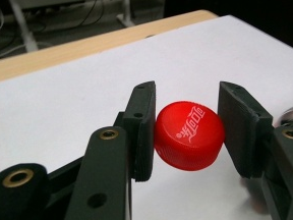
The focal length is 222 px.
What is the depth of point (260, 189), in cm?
27.3
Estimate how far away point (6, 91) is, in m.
0.344
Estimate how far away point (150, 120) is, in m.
0.082
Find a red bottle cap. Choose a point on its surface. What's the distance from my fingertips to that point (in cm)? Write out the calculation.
Where the fingertips would meet: at (191, 102), depth ≈ 11.2 cm
Red bottle cap: at (189, 134), depth ≈ 9.1 cm
Ahead = object depth - fingertip depth = 9.1 - 11.2 = -2.1 cm
Right of the fingertips ≈ -0.3 cm
Down from the fingertips ≈ 1.3 cm
Total distance = sqrt(ahead^2 + right^2 + down^2) = sqrt((-2.1)^2 + (-0.3)^2 + 1.3^2) = 2.5 cm
